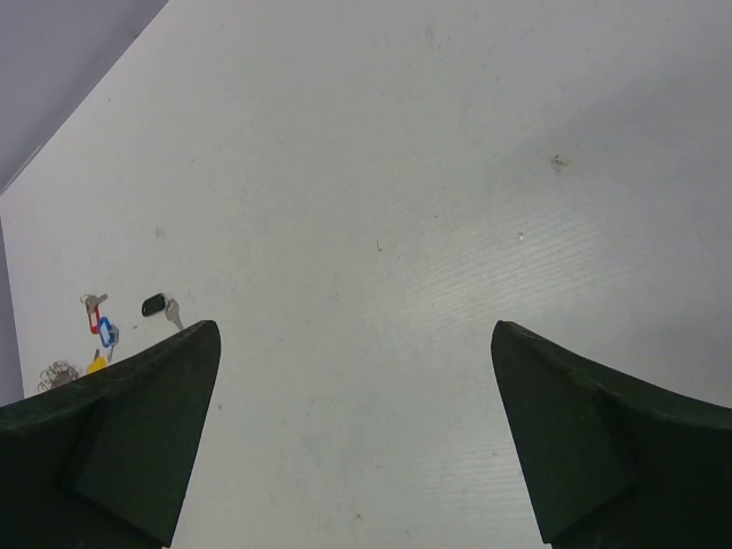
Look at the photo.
Depth reading at pixel <515, 170>? Answer: 0.300 m
Estimate how far from the lens pixel <590, 510> is. Answer: 0.086 m
Does pixel <700, 191> lie farther from the camera than pixel <398, 166>? Answer: no
